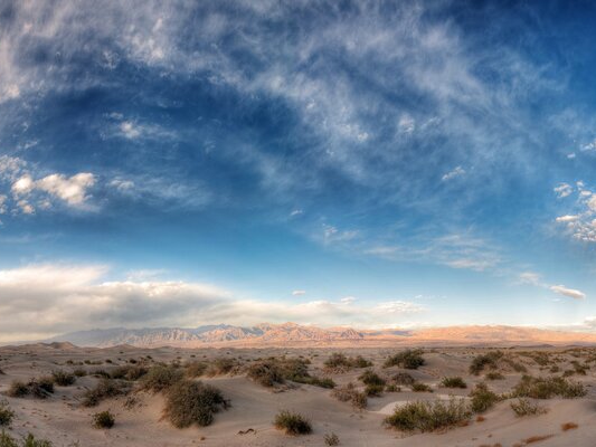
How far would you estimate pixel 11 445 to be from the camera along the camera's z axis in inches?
321

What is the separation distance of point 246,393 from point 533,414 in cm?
1240

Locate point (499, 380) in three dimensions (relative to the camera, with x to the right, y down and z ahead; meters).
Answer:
(14.14, 11.04, 26.51)

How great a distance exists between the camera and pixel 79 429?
13.5m

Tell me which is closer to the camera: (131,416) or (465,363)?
(131,416)

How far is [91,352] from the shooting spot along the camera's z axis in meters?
54.8

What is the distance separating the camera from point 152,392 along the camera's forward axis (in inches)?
675

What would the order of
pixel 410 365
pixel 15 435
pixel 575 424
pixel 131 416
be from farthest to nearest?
1. pixel 410 365
2. pixel 131 416
3. pixel 15 435
4. pixel 575 424

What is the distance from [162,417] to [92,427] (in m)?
2.44

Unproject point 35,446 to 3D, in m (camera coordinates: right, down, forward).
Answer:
(-5.69, 4.83, 8.25)

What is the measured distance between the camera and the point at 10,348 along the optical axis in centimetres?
5633

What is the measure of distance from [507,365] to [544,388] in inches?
873

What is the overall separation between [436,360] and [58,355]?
41.4 metres

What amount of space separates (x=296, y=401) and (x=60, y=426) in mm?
9646

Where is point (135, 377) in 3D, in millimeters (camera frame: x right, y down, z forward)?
(-10580, 10052, 24845)

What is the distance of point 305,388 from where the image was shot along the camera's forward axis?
2095 cm

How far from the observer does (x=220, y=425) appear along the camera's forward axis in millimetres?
14466

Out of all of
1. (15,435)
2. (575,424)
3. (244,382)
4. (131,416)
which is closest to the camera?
(575,424)

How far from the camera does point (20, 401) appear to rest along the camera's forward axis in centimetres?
1576

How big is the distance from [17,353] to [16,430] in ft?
132

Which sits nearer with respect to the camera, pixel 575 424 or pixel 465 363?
pixel 575 424

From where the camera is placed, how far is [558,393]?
12517mm

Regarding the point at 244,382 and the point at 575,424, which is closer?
the point at 575,424
